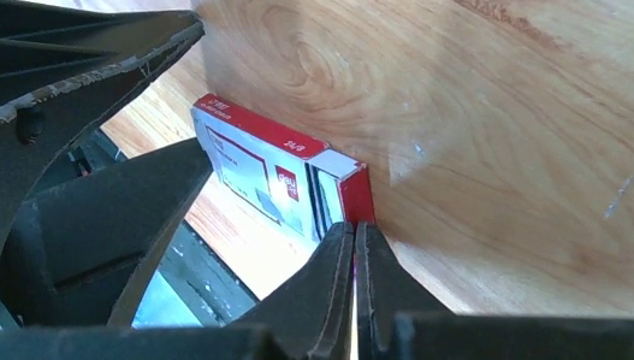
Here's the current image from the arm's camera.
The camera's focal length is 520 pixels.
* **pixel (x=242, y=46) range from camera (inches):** 6.5
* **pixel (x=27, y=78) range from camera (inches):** 5.6
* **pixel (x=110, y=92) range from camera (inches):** 5.5
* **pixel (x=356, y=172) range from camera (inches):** 5.5
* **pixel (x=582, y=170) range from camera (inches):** 3.5
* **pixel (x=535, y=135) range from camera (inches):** 3.7
